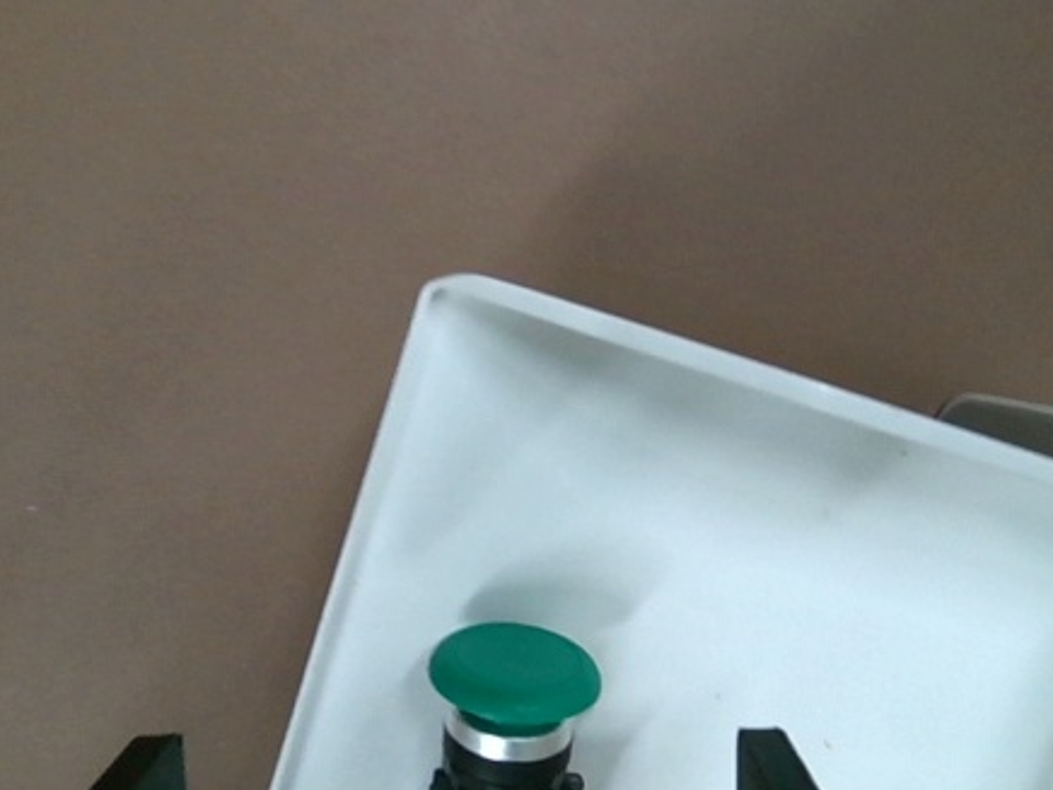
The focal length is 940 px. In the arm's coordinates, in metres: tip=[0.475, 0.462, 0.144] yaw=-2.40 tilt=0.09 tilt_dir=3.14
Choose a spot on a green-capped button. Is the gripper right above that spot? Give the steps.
Green-capped button: at (513, 680)
Going straight down, the gripper lands at: (458, 639)
Error right in the picture ≈ 0.012 m
Error up in the picture ≈ -0.005 m
Picture right, in the arm's axes = (cos(yaw), sin(yaw)) = (cos(-2.40), sin(-2.40)) = (-0.737, -0.675)
Picture up, in the arm's axes = (-sin(yaw), cos(yaw)) = (0.675, -0.737)
Move = error right × picture right + error up × picture up = 0.012 × (-0.737, -0.675) + (-0.005) × (0.675, -0.737) = (-0.012, -0.004) m
Goal = tip + move = (0.475, 0.462) + (-0.012, -0.004) = (0.463, 0.458) m
Length of the move = √((-0.012)² + (-0.004)²) = 0.013 m
Lined up (within 0.02 m)? 0.013 < 0.02, so yes
